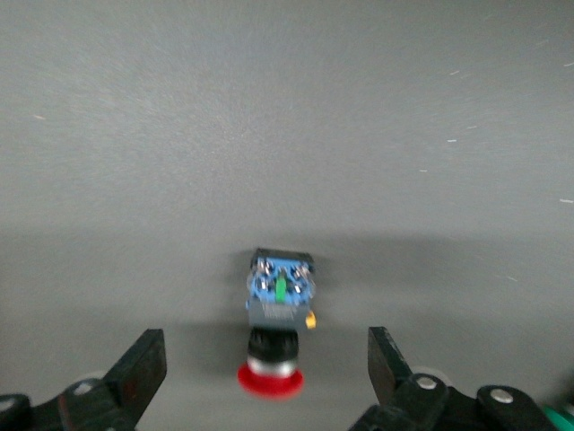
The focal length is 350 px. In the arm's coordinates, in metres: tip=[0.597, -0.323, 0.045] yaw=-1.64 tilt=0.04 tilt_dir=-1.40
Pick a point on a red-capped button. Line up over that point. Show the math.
Red-capped button: pixel (277, 325)
Spot straight below the gripper: (269, 329)
Gap right in the picture ≈ 0.005 m
Gap up in the picture ≈ 0.002 m
Picture right, in the arm's axes = (cos(yaw), sin(yaw)) = (cos(-1.64), sin(-1.64)) = (-0.069, -0.998)
Picture up, in the arm's axes = (-sin(yaw), cos(yaw)) = (0.998, -0.069)
Move = gap right · picture right + gap up · picture up = 0.005 · (-0.069, -0.998) + 0.002 · (0.998, -0.069) = (0.002, -0.005) m
Goal = tip + move = (0.597, -0.323) + (0.002, -0.005) = (0.599, -0.328) m
Distance to move = √(0.002² + (-0.005)²) = 0.005 m
Lined up before moving (within 0.02 m)? 0.005 < 0.02, so yes
